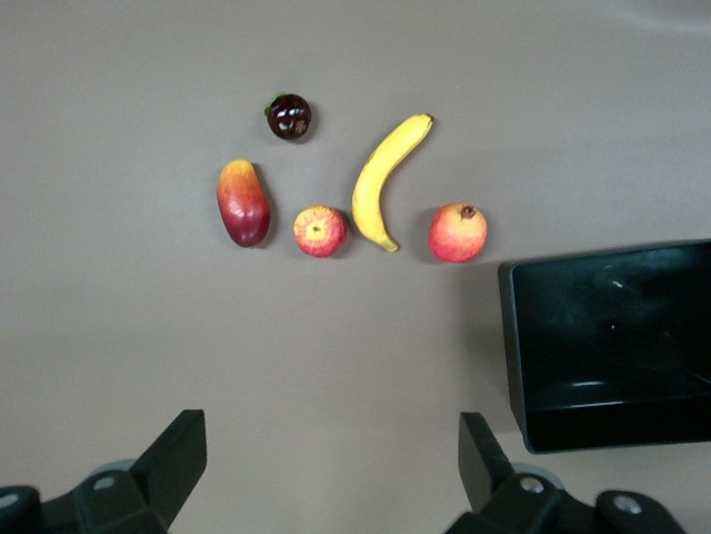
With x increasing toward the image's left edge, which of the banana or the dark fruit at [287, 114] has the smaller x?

The banana

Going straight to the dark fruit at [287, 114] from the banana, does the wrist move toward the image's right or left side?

Left

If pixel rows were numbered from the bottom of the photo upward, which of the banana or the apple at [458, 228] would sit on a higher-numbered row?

The banana

